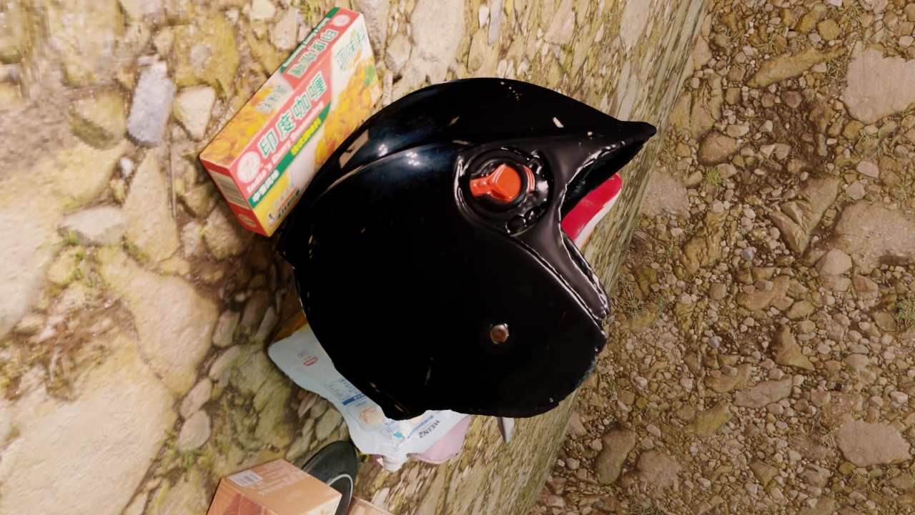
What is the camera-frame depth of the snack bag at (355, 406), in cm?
59.6
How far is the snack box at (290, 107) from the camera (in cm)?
46.5
